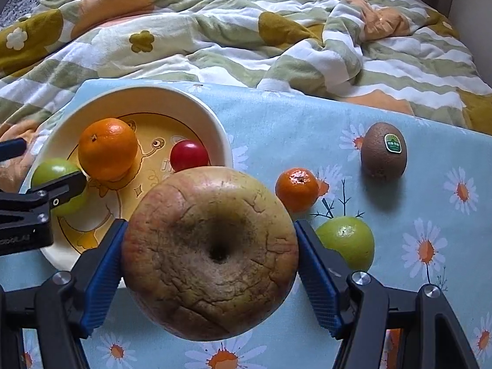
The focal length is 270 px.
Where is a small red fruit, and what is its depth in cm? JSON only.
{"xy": [187, 153], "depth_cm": 22.6}
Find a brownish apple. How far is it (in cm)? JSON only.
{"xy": [209, 248], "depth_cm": 8.8}
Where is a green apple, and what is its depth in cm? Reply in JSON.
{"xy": [345, 234], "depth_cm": 16.1}
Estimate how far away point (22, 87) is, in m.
0.601
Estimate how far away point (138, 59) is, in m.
0.632
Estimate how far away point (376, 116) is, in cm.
26.6
